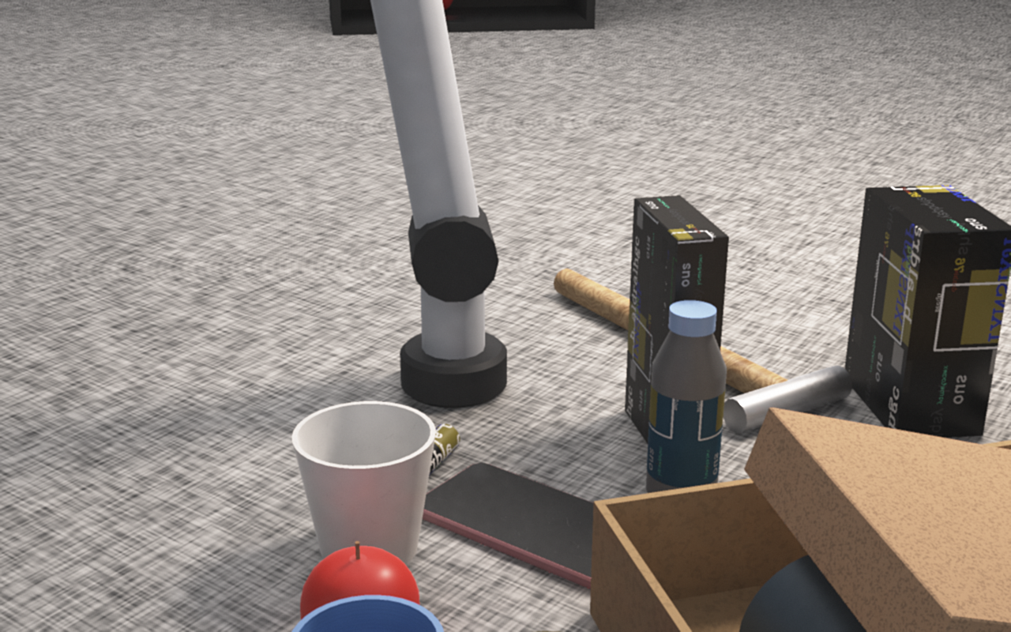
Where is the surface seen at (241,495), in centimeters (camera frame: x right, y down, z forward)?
(-17.9, 12.2, 85.8)

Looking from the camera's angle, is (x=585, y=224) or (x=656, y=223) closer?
(x=656, y=223)

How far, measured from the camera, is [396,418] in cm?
80.2

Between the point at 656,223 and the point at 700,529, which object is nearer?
the point at 700,529

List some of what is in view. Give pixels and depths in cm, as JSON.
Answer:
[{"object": "box", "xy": [927, 309], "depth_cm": 89.4}, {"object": "cup", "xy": [367, 490], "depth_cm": 73.6}]

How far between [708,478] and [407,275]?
0.49 meters

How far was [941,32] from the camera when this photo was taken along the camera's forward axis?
2.51m

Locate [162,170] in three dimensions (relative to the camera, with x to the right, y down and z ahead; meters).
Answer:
(-0.430, -0.183, 1.588)

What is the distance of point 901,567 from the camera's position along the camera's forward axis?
0.54m

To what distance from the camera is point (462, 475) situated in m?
0.87

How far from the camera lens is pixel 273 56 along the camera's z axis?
2.27 m

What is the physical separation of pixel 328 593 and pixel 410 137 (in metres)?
0.37

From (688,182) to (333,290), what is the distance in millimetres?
530

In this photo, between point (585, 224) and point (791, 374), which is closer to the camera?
point (791, 374)

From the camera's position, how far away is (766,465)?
656 mm

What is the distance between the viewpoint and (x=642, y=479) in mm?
880

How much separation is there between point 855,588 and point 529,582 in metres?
0.25

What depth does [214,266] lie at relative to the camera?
126.9 cm
